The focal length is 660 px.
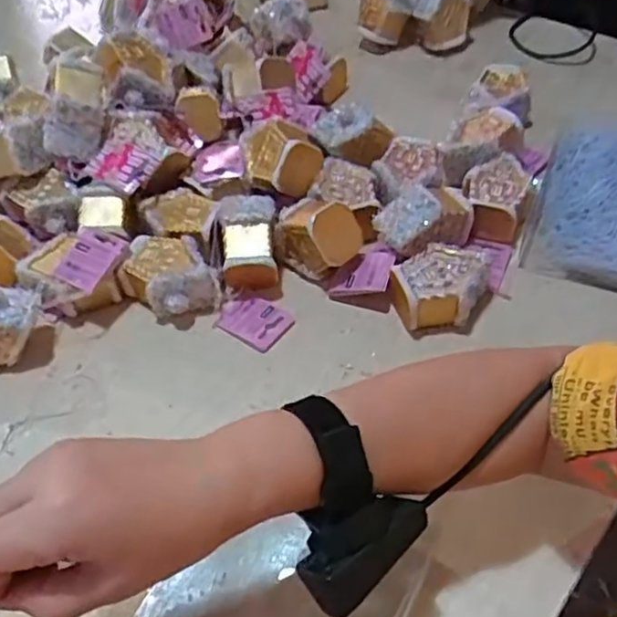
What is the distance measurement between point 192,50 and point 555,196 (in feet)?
1.461

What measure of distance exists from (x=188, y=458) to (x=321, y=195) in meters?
0.383

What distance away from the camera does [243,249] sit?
1.922 ft

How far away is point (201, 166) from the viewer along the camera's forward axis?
2.248 ft

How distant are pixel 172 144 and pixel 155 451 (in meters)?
0.432

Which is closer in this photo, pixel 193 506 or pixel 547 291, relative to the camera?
pixel 193 506

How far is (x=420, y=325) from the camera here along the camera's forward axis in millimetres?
564

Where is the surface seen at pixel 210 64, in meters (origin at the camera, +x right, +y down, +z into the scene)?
(-0.110, -0.276, 0.765)

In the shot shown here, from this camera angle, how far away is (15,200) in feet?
2.188

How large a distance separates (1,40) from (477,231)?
78.3 cm

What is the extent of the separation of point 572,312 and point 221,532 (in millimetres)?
410

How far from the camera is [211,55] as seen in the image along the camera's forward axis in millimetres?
782

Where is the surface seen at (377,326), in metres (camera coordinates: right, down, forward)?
(0.061, 0.016, 0.580)

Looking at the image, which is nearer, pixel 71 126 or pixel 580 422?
pixel 580 422

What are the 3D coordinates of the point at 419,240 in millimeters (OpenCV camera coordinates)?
(99, -60, 585)

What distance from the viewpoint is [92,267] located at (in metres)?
0.583

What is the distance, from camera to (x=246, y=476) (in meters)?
0.305

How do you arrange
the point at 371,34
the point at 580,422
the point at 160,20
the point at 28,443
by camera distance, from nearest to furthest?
1. the point at 580,422
2. the point at 28,443
3. the point at 160,20
4. the point at 371,34

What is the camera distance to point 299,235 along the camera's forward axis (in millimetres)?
589

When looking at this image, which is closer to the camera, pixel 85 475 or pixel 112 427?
pixel 85 475

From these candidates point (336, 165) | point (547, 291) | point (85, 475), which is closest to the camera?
point (85, 475)

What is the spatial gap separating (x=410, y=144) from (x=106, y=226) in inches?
12.02

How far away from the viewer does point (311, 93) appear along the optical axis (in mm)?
766
